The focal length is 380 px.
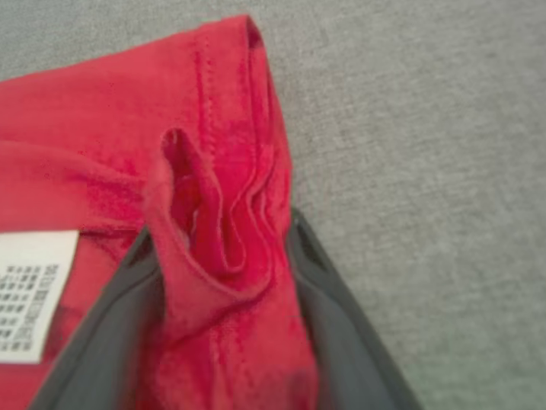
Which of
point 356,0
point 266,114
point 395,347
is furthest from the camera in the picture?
point 356,0

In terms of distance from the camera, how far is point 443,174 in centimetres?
9.8

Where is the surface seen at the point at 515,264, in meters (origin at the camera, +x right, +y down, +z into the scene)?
(0.053, 0.013, 0.087)

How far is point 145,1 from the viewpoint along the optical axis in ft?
0.50

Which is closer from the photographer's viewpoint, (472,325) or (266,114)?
(472,325)

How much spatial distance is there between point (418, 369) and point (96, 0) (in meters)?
0.19

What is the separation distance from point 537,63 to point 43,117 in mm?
152

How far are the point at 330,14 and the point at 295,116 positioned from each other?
4.8 cm

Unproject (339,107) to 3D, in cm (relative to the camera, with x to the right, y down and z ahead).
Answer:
(1.9, -2.9, 11.2)

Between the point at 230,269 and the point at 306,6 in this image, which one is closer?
the point at 230,269

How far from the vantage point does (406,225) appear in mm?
93

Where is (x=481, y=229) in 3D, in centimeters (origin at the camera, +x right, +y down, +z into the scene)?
(4.8, 0.5, 9.1)

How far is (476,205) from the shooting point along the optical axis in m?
0.09

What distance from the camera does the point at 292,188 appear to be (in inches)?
4.02

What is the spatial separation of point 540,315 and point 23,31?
0.21 metres

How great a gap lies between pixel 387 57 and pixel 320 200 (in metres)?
0.06

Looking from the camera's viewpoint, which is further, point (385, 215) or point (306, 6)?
point (306, 6)

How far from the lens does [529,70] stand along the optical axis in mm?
111

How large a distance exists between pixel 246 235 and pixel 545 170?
0.07 metres

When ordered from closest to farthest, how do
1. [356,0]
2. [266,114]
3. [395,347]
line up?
[395,347], [266,114], [356,0]

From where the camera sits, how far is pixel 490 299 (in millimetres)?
85

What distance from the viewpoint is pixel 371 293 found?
8.7 centimetres

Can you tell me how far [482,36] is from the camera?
11.9cm
